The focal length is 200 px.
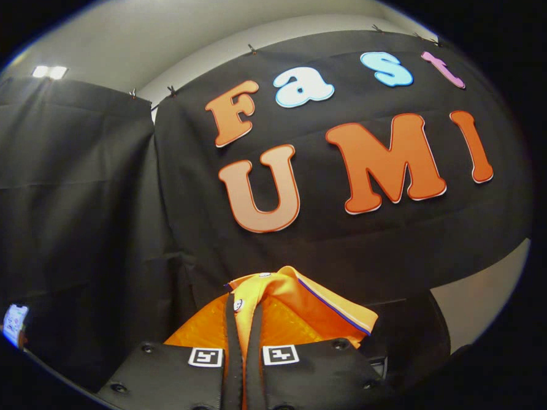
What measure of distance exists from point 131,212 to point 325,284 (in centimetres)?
80.9

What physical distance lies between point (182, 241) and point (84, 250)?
0.42 metres

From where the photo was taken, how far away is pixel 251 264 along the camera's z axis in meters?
0.75

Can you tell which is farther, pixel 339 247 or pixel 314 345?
pixel 339 247

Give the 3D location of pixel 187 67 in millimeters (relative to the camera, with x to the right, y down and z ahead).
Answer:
(-1023, -2124, 1858)

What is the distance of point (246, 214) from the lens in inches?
29.17

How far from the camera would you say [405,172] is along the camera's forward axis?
526mm

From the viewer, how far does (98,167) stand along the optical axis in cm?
56.5

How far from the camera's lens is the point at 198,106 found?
92.5 cm

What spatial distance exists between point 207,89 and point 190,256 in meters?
1.04

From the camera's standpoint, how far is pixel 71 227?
1.336ft

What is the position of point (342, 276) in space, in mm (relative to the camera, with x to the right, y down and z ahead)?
(236, 266, 602)

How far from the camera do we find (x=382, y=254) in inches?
21.69

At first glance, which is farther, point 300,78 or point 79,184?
point 300,78

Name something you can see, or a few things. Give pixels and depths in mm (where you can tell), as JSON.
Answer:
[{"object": "orange garment", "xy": [287, 318], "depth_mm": 99}, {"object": "pale grey wall", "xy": [189, 38]}]

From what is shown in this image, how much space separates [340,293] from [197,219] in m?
0.66

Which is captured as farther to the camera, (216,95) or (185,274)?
(216,95)

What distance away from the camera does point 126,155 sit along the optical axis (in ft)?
2.34
